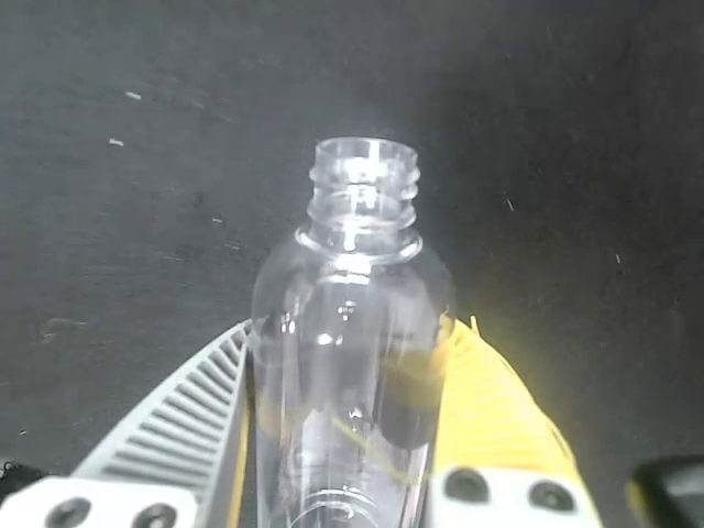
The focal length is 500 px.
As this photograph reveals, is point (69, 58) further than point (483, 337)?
No

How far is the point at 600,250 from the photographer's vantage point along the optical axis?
0.173 meters

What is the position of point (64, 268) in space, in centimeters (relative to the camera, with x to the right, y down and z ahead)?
(-10.0, 0.4, 18.3)

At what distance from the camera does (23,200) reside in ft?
0.566

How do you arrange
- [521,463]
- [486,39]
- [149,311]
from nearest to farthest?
[521,463]
[486,39]
[149,311]

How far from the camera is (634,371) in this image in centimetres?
19.3

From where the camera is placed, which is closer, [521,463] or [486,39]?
[521,463]

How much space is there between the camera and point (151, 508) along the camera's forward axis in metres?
0.072

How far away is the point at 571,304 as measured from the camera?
0.182 meters

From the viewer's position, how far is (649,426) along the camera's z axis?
0.203m

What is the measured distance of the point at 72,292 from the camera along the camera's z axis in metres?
0.186

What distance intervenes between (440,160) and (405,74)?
29mm

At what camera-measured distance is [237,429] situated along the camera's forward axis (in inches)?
3.92

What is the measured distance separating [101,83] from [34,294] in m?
0.085

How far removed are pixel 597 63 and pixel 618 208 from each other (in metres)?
0.048

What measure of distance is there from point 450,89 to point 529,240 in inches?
2.30

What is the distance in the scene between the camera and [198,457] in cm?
8.7

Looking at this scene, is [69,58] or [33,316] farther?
[33,316]

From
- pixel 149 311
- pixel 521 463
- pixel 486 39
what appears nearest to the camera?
pixel 521 463

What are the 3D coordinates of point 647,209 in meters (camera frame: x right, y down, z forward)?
(0.102, -0.016, 0.167)

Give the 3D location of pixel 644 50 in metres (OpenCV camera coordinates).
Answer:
(0.089, -0.061, 0.147)

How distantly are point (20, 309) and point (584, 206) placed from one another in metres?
0.208

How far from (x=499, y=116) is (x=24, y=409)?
0.219m
